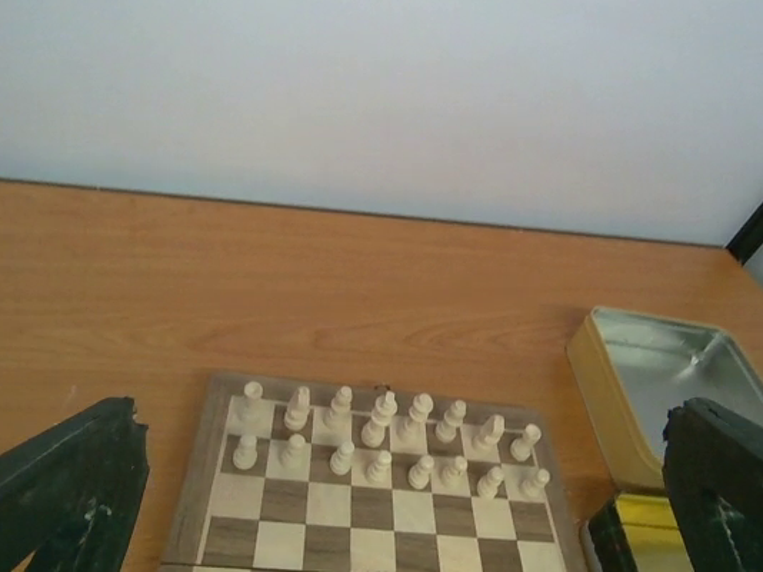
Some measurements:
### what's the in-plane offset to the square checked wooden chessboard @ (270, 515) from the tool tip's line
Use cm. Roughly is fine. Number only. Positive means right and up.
(-9, -25)

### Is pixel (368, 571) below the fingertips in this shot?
yes

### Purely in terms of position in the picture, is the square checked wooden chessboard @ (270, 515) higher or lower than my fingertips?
lower

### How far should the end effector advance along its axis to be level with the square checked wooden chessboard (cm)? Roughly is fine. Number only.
18

